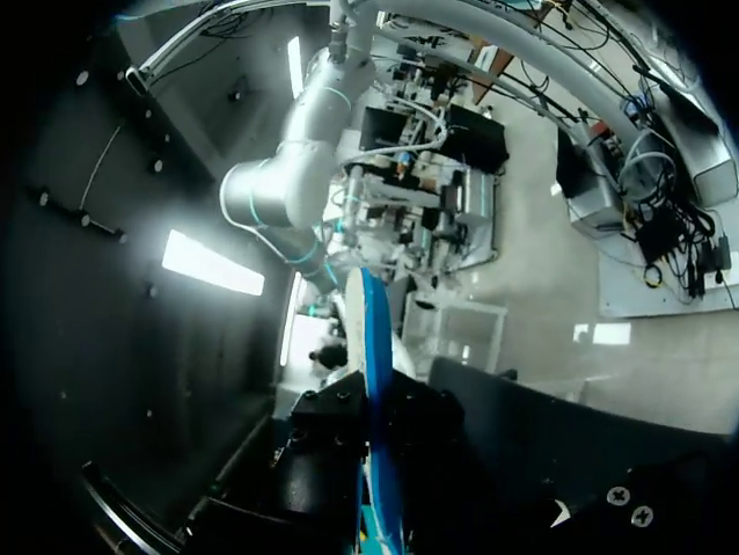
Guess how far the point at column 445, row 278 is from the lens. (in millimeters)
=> 2611 mm
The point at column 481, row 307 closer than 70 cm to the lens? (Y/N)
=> N
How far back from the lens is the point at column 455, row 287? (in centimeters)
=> 230.4 cm
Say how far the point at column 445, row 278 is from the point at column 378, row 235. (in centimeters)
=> 176.6 cm
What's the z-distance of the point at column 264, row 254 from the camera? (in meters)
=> 4.122 m
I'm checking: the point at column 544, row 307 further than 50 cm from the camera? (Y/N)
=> Y
